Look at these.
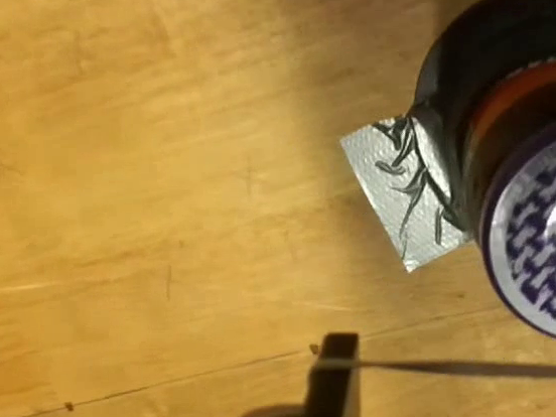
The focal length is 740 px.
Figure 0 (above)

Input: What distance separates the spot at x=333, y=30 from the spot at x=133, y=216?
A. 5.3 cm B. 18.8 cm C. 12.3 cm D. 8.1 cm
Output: C. 12.3 cm
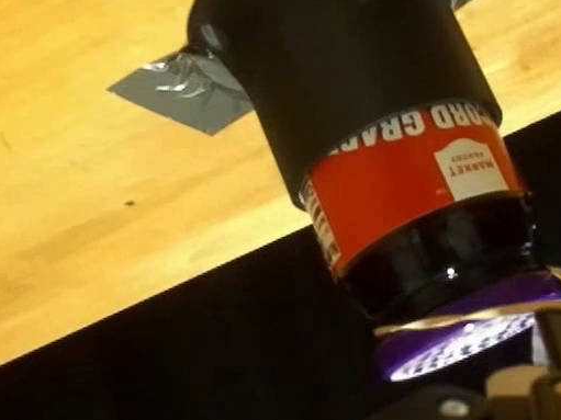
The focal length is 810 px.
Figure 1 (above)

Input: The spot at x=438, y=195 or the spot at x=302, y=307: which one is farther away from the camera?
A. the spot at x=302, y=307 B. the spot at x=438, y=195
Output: A. the spot at x=302, y=307
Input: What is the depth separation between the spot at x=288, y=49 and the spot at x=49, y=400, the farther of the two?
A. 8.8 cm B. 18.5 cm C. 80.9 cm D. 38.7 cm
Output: C. 80.9 cm
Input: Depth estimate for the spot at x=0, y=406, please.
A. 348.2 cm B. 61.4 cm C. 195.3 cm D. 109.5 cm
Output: D. 109.5 cm
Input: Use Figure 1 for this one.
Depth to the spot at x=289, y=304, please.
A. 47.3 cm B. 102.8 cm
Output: B. 102.8 cm
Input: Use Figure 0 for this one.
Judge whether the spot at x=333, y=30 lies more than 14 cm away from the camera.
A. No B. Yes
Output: B. Yes
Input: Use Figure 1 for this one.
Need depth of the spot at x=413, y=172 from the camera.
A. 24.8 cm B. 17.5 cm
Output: A. 24.8 cm
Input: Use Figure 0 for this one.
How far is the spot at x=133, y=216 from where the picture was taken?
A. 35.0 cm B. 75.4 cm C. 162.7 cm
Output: A. 35.0 cm
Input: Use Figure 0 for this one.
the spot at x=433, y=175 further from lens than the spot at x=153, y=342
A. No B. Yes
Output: A. No
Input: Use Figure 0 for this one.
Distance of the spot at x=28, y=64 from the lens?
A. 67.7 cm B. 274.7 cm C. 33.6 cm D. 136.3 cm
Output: C. 33.6 cm
